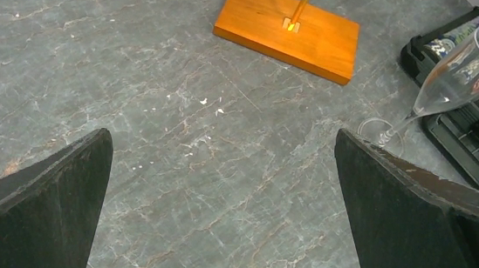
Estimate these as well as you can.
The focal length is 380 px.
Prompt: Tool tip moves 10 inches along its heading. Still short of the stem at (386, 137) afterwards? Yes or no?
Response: no

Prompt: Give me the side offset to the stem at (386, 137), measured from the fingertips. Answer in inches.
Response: Should be 8.7 inches right.

